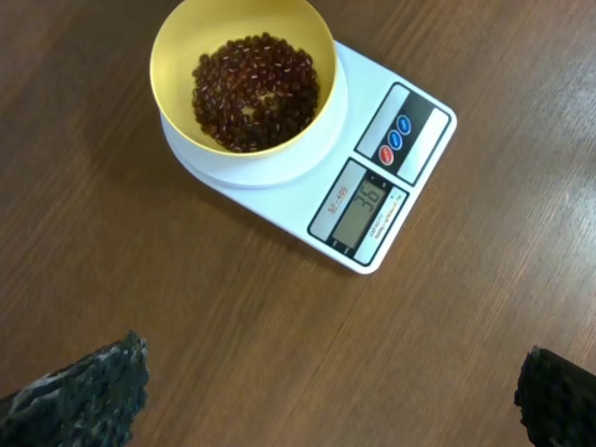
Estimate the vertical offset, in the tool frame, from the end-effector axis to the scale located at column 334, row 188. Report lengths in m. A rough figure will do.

Down: 0.04 metres

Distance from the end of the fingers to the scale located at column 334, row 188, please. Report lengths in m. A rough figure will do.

Approximately 0.22 metres

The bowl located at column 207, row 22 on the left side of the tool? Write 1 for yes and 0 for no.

1

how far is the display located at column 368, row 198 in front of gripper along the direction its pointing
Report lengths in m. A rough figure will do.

Approximately 0.22 metres

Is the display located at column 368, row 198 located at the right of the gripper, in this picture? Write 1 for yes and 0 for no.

1

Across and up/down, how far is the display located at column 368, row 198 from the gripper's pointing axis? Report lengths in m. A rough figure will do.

Right: 0.02 metres, down: 0.05 metres

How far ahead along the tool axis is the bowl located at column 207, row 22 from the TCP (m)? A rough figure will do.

Approximately 0.24 metres

